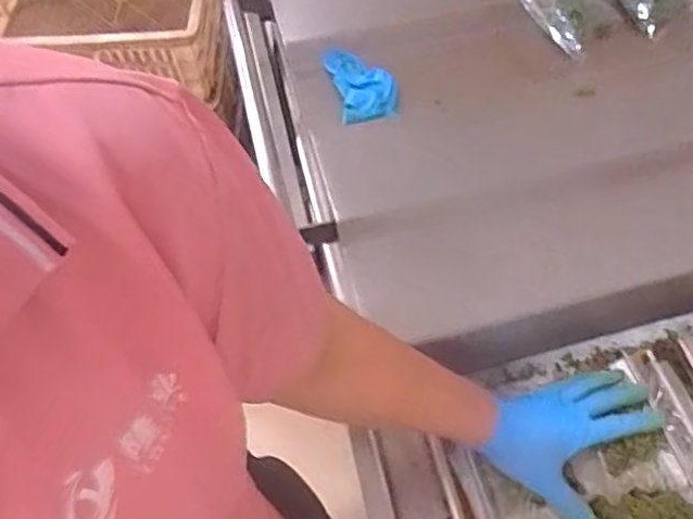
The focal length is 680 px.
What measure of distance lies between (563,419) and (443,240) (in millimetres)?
212

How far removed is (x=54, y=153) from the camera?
239 millimetres

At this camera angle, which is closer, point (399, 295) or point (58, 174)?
point (58, 174)

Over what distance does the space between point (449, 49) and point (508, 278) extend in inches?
14.50

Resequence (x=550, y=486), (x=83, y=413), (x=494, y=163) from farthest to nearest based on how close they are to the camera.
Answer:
(x=494, y=163) > (x=550, y=486) > (x=83, y=413)

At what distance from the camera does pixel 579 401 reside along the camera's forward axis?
66.2 centimetres

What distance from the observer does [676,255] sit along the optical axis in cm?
68.2

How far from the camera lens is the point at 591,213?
0.73 meters

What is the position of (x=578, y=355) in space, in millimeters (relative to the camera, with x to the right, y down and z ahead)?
(263, 109, 763)

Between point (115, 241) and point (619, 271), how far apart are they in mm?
551

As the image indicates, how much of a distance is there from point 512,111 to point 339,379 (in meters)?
0.47

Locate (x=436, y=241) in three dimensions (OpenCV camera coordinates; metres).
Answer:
(0.094, -0.019, 0.706)

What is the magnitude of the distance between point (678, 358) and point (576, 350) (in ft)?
0.35

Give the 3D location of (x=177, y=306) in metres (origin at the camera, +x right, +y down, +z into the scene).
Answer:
(-0.069, 0.019, 0.285)

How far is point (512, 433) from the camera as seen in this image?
2.149 feet

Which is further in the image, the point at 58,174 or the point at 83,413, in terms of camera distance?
the point at 83,413

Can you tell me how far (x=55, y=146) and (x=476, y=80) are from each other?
2.339ft

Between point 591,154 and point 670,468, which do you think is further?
point 591,154

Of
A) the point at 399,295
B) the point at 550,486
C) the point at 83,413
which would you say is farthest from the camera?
the point at 399,295

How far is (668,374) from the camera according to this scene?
0.71 m

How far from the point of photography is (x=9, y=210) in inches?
8.77

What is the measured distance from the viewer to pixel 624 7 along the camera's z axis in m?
0.92

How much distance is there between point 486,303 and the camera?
0.68 meters
